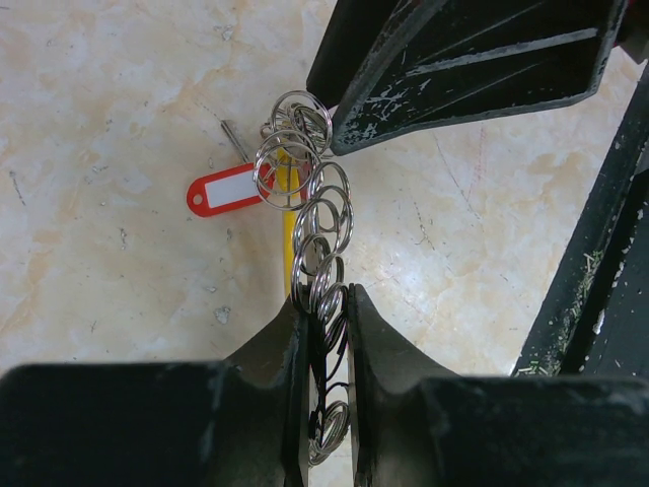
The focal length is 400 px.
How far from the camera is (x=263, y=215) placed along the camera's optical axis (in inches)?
8.85

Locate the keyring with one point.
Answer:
[309,203]

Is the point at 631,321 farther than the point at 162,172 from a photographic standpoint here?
Yes

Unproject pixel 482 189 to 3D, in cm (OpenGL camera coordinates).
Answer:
(10.2, 3.7, -26.5)

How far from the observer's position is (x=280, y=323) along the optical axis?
0.105 meters

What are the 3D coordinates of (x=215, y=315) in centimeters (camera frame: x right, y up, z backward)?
(-6.0, -3.7, -20.7)

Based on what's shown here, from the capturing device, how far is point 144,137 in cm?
21.8

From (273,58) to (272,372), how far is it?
22.7 cm

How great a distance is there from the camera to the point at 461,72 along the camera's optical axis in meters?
0.118

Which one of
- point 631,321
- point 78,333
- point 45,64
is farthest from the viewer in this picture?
point 631,321

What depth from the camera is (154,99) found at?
22.3cm

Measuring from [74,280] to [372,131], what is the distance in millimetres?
164

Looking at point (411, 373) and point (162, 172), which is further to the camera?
point (162, 172)

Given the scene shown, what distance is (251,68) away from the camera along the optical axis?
0.243 m

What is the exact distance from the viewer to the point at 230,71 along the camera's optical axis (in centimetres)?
23.9

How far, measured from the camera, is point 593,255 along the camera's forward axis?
0.296 metres

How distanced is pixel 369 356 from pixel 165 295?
0.153 meters

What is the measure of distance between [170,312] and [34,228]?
79mm
